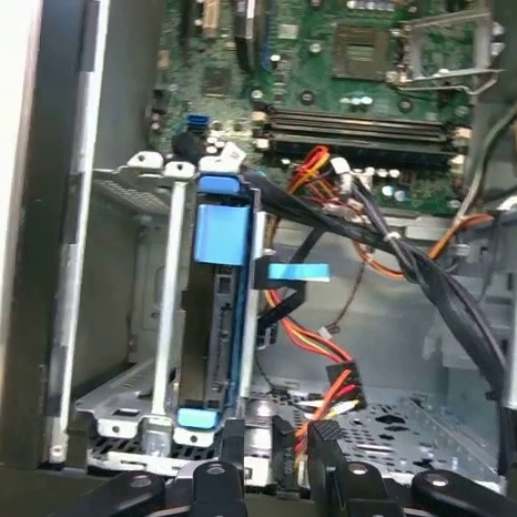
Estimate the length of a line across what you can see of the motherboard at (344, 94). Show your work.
Physical size ≈ 24.4 cm
Opposite edges: (158, 69), (470, 111)
Apparent size = sqrt((470 - 158)^2 + (111 - 69)^2) = 315 px
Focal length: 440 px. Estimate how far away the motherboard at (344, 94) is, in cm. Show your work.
Depth = focal length * physical size / apparent size = 440 * 24.4 / 315 = 34.1 cm
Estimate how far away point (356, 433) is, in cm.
26.3
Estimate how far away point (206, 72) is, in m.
0.345
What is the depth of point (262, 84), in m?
0.343
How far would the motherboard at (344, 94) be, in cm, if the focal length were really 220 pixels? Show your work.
Depth = focal length * physical size / apparent size = 220 * 24.4 / 315 = 17.0 cm
